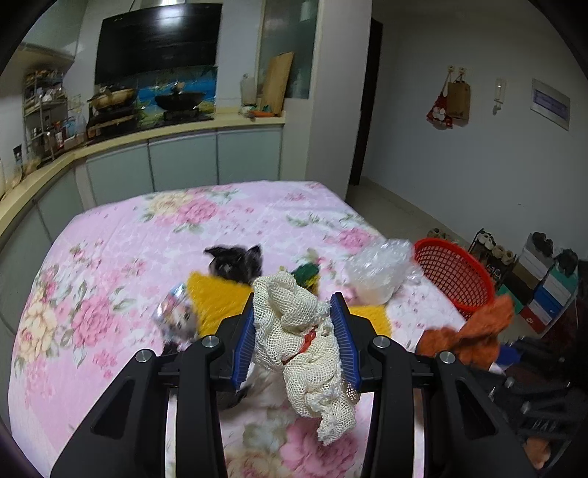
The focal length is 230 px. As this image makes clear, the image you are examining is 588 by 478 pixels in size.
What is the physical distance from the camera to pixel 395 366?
0.203 feet

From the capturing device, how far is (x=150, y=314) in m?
0.218

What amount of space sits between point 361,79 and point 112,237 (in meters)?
1.257

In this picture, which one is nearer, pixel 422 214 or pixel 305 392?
pixel 305 392

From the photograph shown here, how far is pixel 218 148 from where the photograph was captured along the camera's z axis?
1.081m

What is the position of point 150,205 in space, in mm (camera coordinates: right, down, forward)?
(-296, -80, 397)

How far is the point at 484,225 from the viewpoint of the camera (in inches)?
56.09

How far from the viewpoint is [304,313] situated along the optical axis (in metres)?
0.099

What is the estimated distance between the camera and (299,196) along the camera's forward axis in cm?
49.5

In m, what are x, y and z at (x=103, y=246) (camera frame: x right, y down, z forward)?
(-0.325, 0.004, 0.288)

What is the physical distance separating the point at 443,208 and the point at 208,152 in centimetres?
198.9

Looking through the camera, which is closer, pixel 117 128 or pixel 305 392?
pixel 305 392

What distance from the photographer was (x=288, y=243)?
0.355 m

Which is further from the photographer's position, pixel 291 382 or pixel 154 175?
pixel 154 175

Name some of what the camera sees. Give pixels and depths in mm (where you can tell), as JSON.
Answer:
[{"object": "printed wrapper", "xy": [176, 313], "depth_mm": 194}, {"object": "kitchen counter", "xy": [146, 132], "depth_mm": 835}, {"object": "clear plastic bag", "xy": [379, 272]}, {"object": "pink floral table", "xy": [110, 265], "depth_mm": 263}, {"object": "yellow net", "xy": [220, 294]}, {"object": "cream mesh net", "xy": [305, 346]}]

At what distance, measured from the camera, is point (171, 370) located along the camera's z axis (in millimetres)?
65

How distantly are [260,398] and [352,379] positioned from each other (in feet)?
0.432

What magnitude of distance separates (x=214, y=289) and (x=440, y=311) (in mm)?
281
